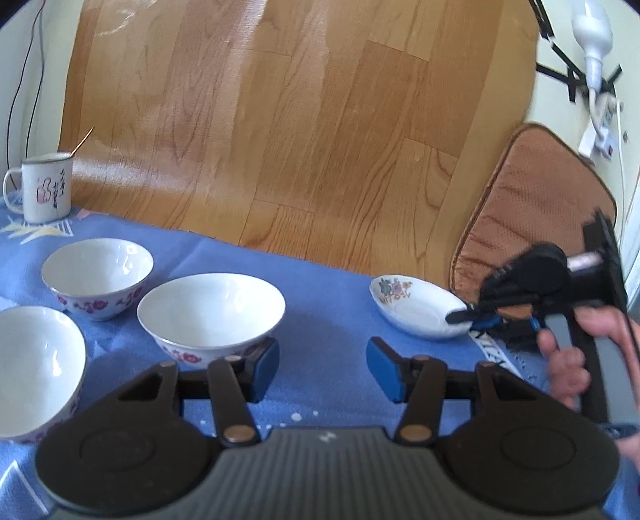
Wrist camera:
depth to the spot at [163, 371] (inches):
3.2
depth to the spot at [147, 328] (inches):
5.4
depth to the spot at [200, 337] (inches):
7.2
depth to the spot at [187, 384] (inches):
3.2
